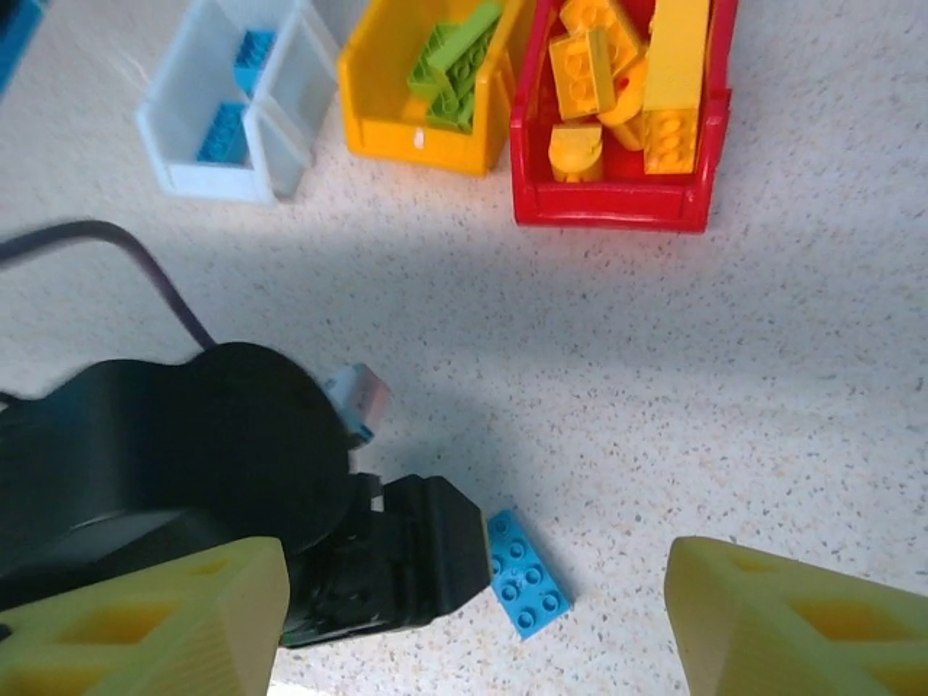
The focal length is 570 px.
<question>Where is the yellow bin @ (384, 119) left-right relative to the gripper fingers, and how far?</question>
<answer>left by 0.06m</answer>
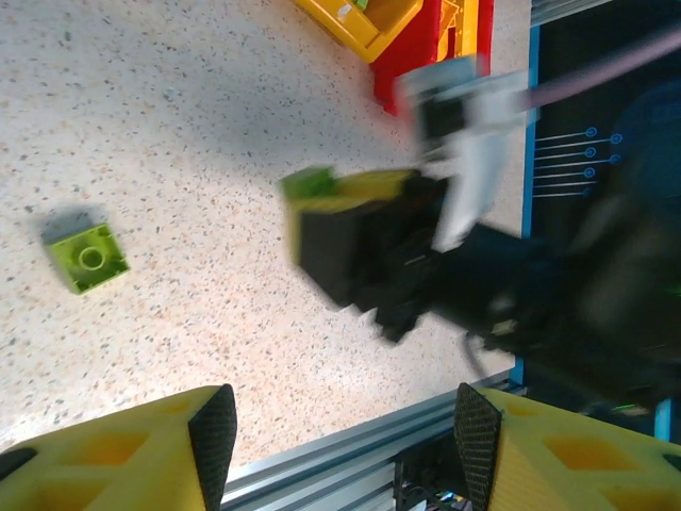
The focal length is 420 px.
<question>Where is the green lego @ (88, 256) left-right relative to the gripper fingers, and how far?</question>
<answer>left by 0.15m</answer>
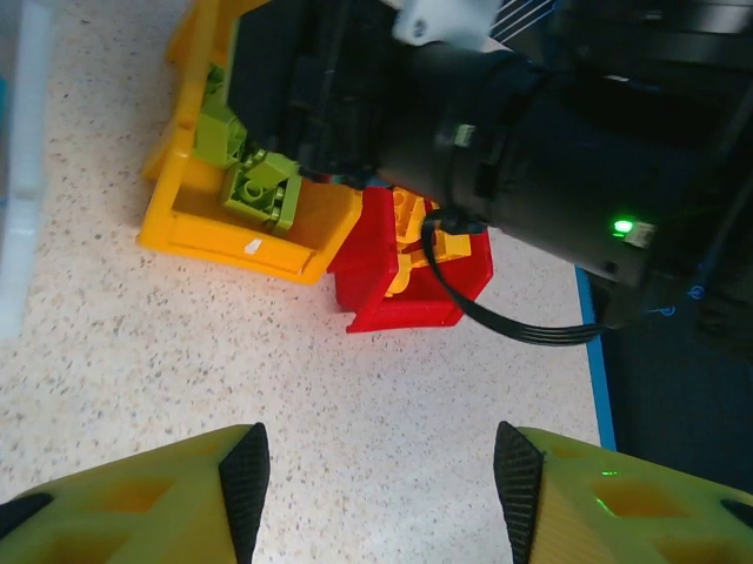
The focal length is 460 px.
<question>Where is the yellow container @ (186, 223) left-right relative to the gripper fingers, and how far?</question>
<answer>left by 0.11m</answer>
